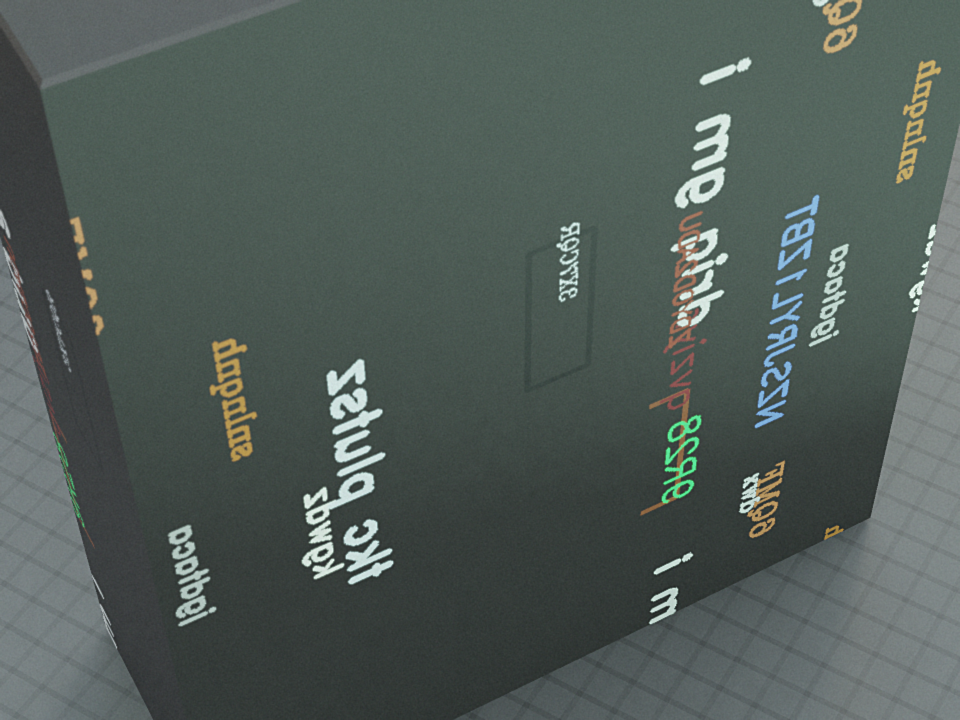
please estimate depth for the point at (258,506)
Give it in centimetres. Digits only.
33.4
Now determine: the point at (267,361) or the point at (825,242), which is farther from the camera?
point at (825,242)
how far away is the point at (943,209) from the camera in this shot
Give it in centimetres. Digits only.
52.3
